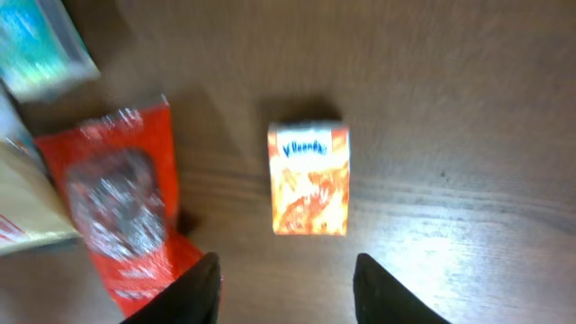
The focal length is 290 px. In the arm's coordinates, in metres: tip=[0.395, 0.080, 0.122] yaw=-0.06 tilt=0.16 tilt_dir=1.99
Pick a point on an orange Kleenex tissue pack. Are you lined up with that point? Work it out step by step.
Orange Kleenex tissue pack: at (309, 147)
Where the gripper would land: (297, 174)
Gap right in the picture ~ 0.007 m
Gap up in the picture ~ 0.017 m
Picture right, in the arm's axes = (cos(yaw), sin(yaw)) = (cos(-0.06), sin(-0.06)) = (0.998, -0.060)
Picture up, in the arm's axes = (-sin(yaw), cos(yaw)) = (0.060, 0.998)
Move = gap right * picture right + gap up * picture up = 0.007 * (0.998, -0.060) + 0.017 * (0.060, 0.998) = (0.008, 0.017) m
Target = tip + move = (0.395, 0.080) + (0.008, 0.017) = (0.403, 0.097) m
Length of the move = sqrt(0.008**2 + 0.017**2) = 0.019 m
Lined up (within 0.02 m)? 0.019 < 0.02, so yes
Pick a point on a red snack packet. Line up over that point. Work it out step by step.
Red snack packet: at (109, 157)
Where the gripper would land: (297, 174)
Gap right in the picture ~ -0.128 m
Gap up in the picture ~ 0.007 m
Picture right, in the arm's axes = (cos(yaw), sin(yaw)) = (cos(-0.06), sin(-0.06)) = (0.998, -0.060)
Picture up, in the arm's axes = (-sin(yaw), cos(yaw)) = (0.060, 0.998)
Move = gap right * picture right + gap up * picture up = -0.128 * (0.998, -0.060) + 0.007 * (0.060, 0.998) = (-0.127, 0.015) m
Target = tip + move = (0.395, 0.080) + (-0.127, 0.015) = (0.268, 0.095) m
Length of the move = sqrt((-0.127)**2 + 0.015**2) = 0.128 m
Already lined up (within 0.02 m)? 0.128 >= 0.02, so no
